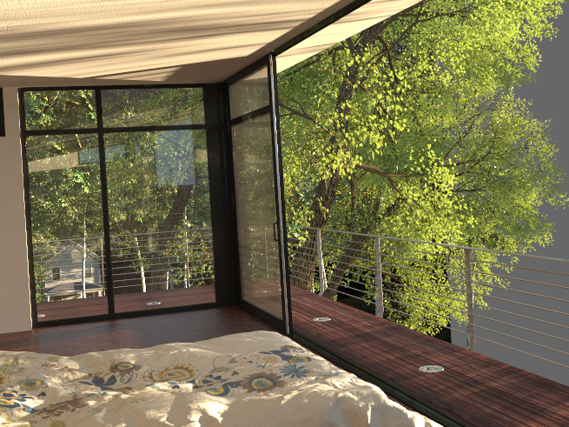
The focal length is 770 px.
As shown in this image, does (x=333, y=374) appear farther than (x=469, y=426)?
No

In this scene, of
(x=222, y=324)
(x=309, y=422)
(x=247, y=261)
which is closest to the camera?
(x=309, y=422)

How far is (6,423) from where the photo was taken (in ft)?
8.47

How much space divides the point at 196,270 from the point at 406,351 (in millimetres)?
3251

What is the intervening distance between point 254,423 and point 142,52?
10.7 ft

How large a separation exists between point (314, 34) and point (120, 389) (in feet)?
12.4

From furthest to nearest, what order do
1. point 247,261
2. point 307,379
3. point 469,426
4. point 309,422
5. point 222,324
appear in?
point 247,261 → point 222,324 → point 469,426 → point 307,379 → point 309,422

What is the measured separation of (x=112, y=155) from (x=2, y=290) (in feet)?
5.77

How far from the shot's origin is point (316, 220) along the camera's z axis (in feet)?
39.7

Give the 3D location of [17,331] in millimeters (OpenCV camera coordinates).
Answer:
(-2696, 1189, 7857)

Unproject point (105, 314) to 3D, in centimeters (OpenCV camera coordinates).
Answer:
(-190, 106, 822)

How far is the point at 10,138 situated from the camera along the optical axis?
7.78 meters

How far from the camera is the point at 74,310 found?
812 centimetres

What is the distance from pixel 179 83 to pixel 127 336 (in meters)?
2.67

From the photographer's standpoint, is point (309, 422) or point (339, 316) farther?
point (339, 316)

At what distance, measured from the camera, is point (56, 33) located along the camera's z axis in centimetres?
390

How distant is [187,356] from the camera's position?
349 centimetres

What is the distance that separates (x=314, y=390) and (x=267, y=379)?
37cm

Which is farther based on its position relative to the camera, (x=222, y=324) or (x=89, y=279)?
(x=89, y=279)

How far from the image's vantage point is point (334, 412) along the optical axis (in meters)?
2.64

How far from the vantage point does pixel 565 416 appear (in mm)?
4190

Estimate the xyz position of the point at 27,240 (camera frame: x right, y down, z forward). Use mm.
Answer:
(-2649, 274, 7957)

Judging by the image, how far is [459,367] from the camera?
533 cm
